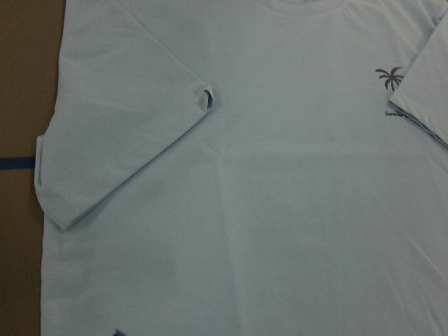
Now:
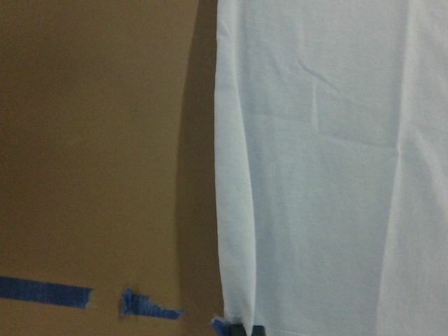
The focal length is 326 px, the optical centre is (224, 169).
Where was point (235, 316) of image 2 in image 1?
out of view
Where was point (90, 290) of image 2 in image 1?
out of view
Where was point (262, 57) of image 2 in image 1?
out of view
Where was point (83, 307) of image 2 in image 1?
out of view
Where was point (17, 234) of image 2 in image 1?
out of view
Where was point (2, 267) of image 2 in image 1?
out of view
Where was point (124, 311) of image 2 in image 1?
out of view
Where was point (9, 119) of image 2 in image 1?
out of view
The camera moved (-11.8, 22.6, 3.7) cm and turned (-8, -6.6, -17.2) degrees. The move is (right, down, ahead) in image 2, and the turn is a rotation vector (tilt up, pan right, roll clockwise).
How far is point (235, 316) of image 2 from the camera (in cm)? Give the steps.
Same point in image 1: out of view, so can't triangulate
Estimated depth ≈ 16.8 cm
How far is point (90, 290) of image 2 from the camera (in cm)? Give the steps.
Same point in image 1: out of view, so can't triangulate
Estimated depth ≈ 16.5 cm
